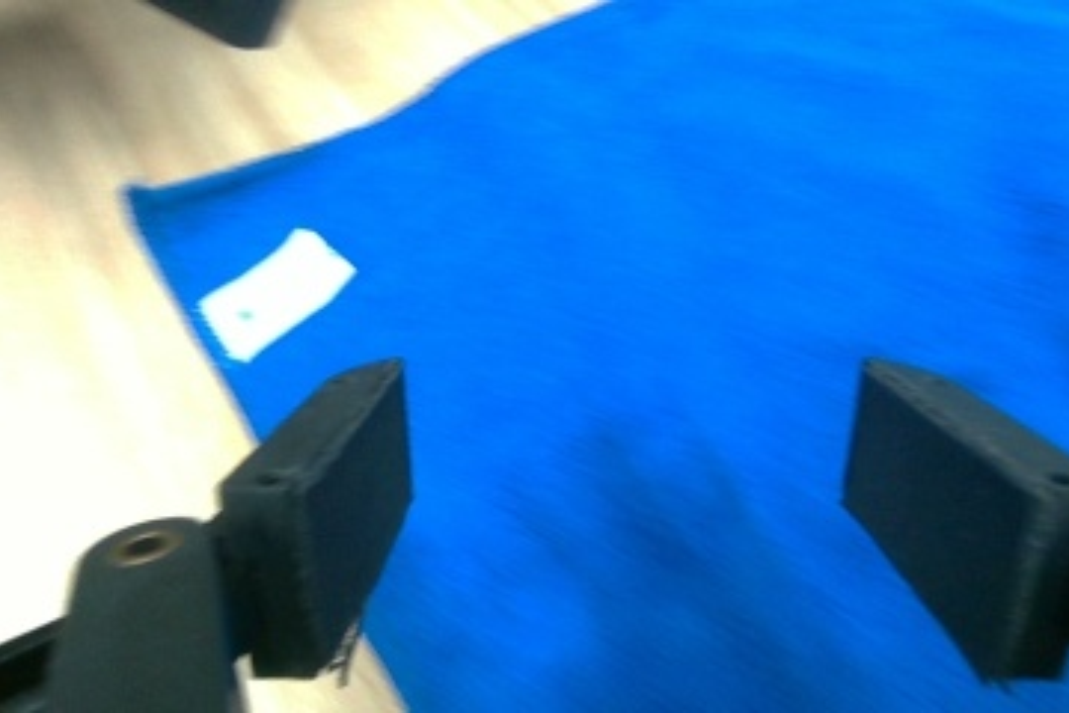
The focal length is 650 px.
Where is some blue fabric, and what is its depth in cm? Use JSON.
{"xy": [726, 194], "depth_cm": 18.2}
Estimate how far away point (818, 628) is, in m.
0.13
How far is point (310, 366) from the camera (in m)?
0.16
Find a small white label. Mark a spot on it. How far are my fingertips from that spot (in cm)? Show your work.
Where the fingertips would meet: pixel (625, 393), depth ≈ 11.2 cm
Small white label: pixel (289, 286), depth ≈ 17.2 cm
Forward = object depth - fingertip depth = 17.2 - 11.2 = 6.0 cm
Right of the fingertips ≈ -8.5 cm
Down from the fingertips ≈ -2.5 cm
Distance = sqrt(forward^2 + right^2 + down^2) = sqrt(6.0^2 + (-8.5)^2 + (-2.5)^2) = 10.7 cm
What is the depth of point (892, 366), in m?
0.09
